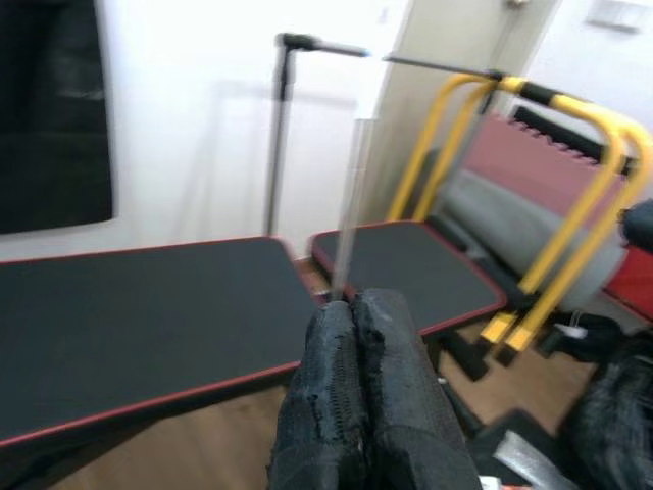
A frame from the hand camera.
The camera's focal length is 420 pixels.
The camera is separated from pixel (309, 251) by 31.4 inches.
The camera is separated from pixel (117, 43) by 28.9 inches.
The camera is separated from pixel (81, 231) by 36.3 inches.
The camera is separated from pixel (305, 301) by 25.4 inches.
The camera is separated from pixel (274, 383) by 21.3 inches.
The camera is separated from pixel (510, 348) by 52.0 inches.
